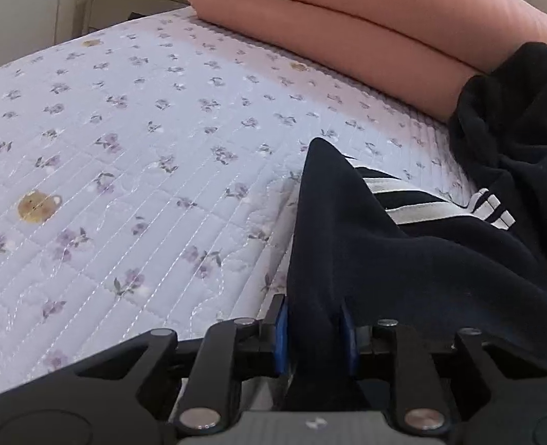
Q1. Tell me the distance between the spot at (336,193) and the floral bed at (108,158). Tell me briefly.
A1. Around 136 mm.

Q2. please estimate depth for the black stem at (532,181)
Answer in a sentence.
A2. I don't see a black stem.

Q3. Depth of the spot at (239,250) from the viewer? Tell me briefly.
A3. Looks like 196 mm.

Q4. Compute the depth of the spot at (161,99) in camera coordinates. Tell me briefly.
A4. About 278 mm from the camera.

